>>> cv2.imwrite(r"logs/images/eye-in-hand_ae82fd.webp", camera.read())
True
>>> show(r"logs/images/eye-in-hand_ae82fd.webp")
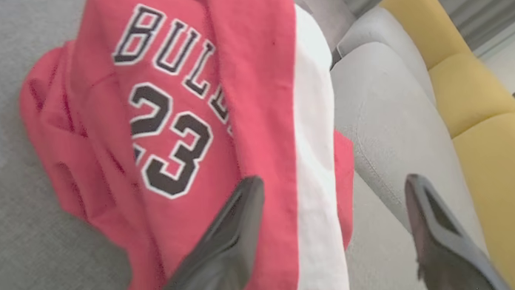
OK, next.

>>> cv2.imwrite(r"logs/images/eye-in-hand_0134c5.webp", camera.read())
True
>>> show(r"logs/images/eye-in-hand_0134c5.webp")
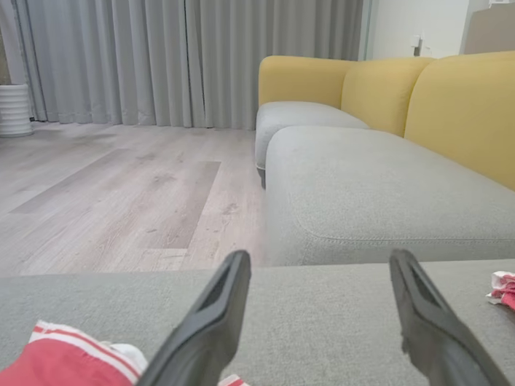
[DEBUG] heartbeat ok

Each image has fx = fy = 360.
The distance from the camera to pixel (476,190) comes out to 68.3 centimeters.
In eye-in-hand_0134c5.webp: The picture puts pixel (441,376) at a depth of 6.3 centimeters.
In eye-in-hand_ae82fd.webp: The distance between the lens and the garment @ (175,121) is 13.7 centimeters.
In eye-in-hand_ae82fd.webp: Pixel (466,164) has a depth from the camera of 129.2 centimeters.
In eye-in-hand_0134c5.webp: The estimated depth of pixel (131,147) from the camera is 263.9 centimeters.
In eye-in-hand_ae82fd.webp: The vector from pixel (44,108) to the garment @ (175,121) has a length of 6.3 centimeters.
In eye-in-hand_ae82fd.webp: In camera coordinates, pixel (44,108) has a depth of 16.4 centimeters.
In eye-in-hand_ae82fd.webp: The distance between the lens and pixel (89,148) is 15.2 centimeters.
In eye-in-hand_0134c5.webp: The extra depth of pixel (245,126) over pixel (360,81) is 144.2 centimeters.
